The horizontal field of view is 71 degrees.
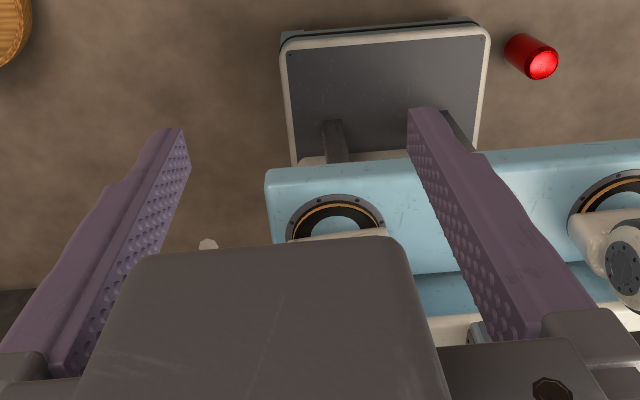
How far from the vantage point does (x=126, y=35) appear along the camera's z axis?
1333 mm

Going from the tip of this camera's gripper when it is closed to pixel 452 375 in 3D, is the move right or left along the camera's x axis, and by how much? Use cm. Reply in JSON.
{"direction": "right", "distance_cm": 2.6}

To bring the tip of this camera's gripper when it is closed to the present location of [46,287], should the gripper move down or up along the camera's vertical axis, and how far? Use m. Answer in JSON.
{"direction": "down", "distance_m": 0.041}

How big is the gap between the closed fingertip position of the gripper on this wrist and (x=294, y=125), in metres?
1.127

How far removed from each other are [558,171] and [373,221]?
0.232m

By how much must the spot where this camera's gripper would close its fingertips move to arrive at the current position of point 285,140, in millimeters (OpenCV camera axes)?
(-109, -181, 1377)

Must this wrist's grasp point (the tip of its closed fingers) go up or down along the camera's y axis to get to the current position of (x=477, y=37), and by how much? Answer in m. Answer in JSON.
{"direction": "up", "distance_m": 0.396}

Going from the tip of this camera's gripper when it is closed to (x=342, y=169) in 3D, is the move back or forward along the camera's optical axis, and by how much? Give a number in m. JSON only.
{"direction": "forward", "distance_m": 0.398}

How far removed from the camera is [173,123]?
4.894 feet

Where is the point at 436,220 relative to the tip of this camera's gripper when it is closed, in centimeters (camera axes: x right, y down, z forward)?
(15.9, 4.9, 41.7)

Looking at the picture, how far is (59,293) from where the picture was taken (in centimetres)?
9.3

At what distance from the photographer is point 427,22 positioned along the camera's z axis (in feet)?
4.179

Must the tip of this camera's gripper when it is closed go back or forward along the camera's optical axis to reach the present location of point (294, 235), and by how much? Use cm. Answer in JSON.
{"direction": "forward", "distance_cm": 41.9}

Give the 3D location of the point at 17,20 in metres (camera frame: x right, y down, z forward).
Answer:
(-0.825, -0.489, 1.232)

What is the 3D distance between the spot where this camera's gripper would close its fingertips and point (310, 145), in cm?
115.5

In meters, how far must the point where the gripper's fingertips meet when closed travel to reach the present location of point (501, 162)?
0.449

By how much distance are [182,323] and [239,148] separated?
1545 millimetres

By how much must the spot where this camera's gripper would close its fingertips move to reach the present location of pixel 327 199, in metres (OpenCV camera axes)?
(0.018, 0.022, 0.389)

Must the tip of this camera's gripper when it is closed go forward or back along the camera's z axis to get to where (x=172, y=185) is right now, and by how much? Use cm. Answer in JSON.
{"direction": "back", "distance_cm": 2.2}

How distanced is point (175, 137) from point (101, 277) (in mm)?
69
